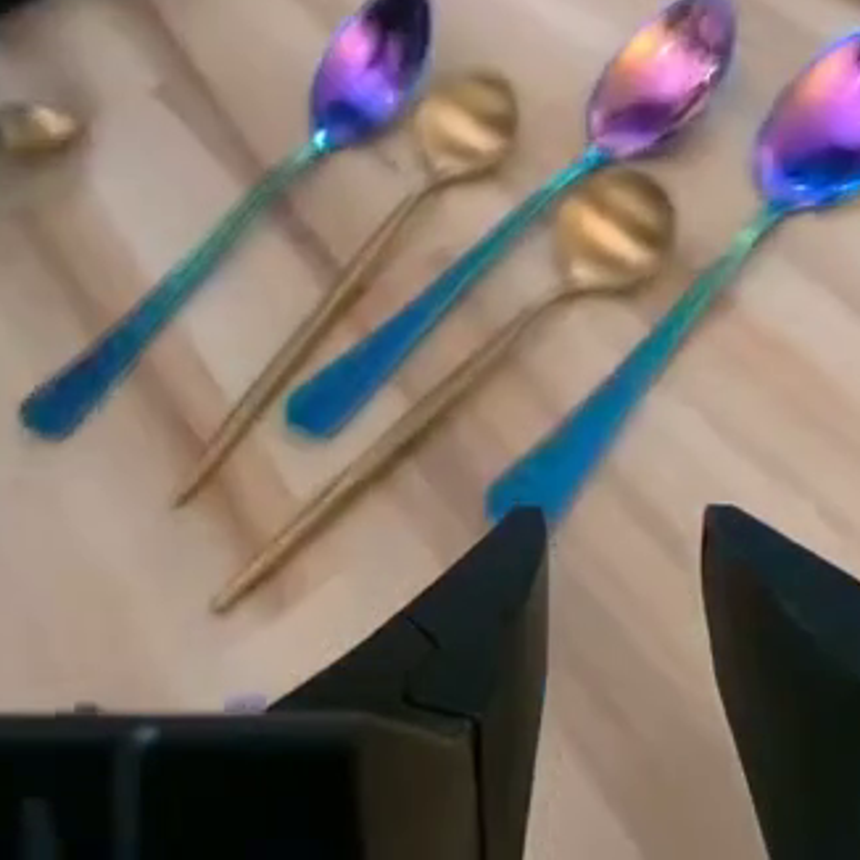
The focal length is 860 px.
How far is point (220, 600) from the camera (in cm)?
22.3
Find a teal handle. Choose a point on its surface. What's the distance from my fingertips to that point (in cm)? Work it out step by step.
Where the fingertips would meet: at (639, 535), depth: about 10.9 cm
Teal handle: at (61, 402), depth: about 26.4 cm
Ahead = object depth - fingertip depth = 26.4 - 10.9 = 15.5 cm
Right of the fingertips: about -16.4 cm
Down from the fingertips: about -1.5 cm
Distance = sqrt(ahead^2 + right^2 + down^2) = sqrt(15.5^2 + (-16.4)^2 + (-1.5)^2) = 22.6 cm
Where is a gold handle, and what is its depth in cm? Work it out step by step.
Pixel: (365, 262)
Opposite edges: (175, 501), (432, 180)
Apparent span = sqrt((432 - 175)^2 + (501 - 180)^2) = 411 px
Physical span: about 13.7 cm
Depth = focal length * physical span / apparent span = 860 * 13.7 / 411 = 28.7 cm
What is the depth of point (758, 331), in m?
0.26
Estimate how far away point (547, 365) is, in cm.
25.6
